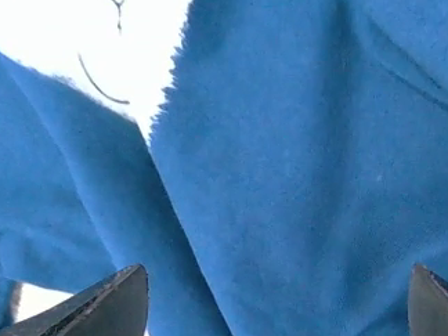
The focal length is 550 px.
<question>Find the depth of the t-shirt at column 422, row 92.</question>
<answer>18.4 centimetres</answer>
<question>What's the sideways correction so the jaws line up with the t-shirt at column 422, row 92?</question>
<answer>4.8 centimetres to the right</answer>
